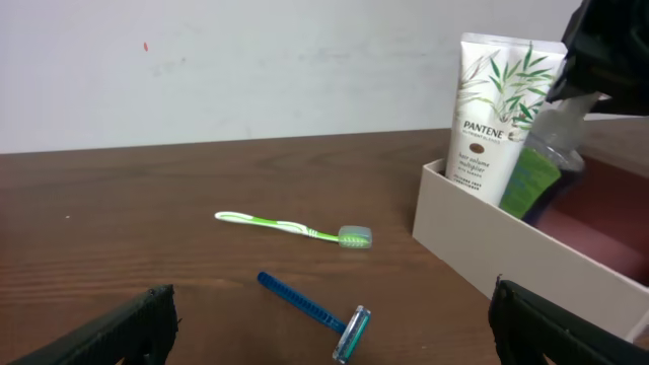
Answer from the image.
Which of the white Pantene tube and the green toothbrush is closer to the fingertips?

the white Pantene tube

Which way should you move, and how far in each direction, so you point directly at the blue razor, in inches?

0.7 inches right and 5.7 inches down

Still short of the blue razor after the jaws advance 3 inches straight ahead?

yes

